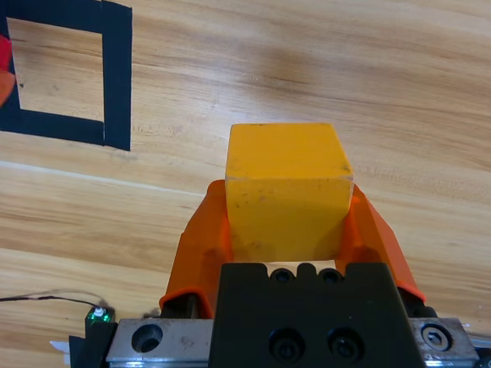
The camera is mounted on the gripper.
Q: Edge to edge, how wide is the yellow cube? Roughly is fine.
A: 4 centimeters
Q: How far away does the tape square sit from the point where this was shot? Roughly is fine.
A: 23 centimeters
